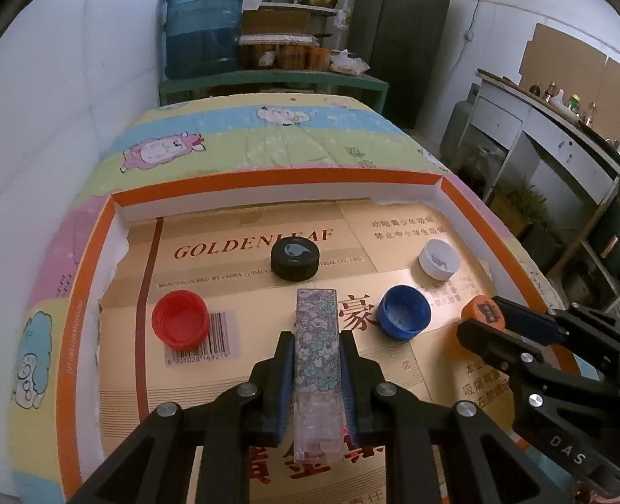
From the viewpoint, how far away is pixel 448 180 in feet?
0.741

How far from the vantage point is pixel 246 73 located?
2.253 ft

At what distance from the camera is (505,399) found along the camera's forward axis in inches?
4.45

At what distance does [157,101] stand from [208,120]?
47.4 cm

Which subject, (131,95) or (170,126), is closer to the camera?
(170,126)

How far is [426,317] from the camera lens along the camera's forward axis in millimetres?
135

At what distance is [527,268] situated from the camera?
0.676 ft

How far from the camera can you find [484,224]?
0.621 feet

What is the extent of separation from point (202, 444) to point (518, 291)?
0.222 metres

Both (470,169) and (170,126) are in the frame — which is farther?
(470,169)

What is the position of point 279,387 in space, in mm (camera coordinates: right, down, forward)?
(-11, 45, 80)

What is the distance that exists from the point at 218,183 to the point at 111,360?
0.141 m

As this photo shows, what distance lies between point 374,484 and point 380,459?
14 mm

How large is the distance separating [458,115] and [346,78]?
3.188ft

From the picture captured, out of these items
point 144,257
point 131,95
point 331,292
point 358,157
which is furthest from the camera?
point 131,95

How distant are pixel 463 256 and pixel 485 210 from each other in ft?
0.440

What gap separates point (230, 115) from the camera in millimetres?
381

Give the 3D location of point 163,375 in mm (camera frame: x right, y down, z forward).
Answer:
(-74, 60, 105)

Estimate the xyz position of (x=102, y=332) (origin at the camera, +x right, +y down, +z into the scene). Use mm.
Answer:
(-121, 43, 111)

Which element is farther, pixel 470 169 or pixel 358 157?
pixel 470 169

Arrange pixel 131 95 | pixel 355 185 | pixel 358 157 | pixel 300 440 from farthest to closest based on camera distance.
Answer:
pixel 131 95 > pixel 358 157 > pixel 355 185 > pixel 300 440

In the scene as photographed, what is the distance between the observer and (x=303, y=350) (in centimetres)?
10.7

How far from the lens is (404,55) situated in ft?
4.801
